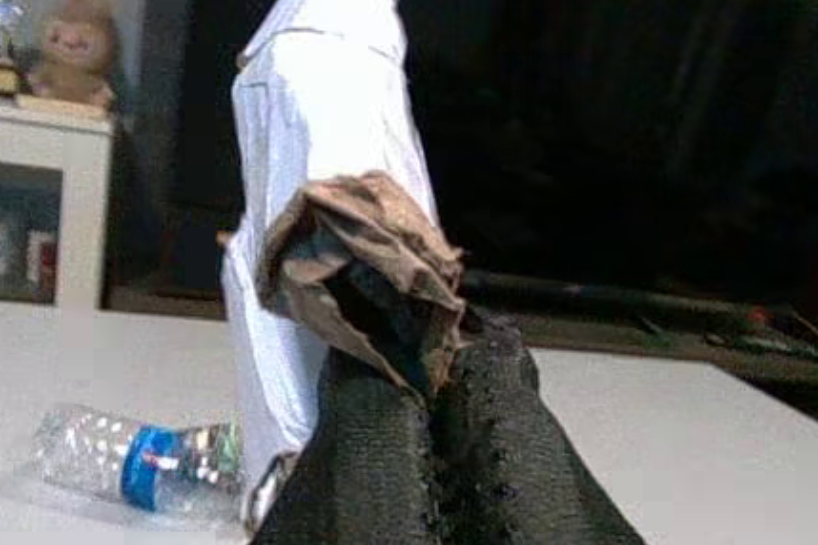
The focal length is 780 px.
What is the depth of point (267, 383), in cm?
10.5
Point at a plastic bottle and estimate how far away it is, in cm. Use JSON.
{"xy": [180, 471], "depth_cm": 41.8}
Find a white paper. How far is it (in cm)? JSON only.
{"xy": [319, 90], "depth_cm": 11.8}
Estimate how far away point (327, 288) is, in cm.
8.7
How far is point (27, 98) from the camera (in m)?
1.229
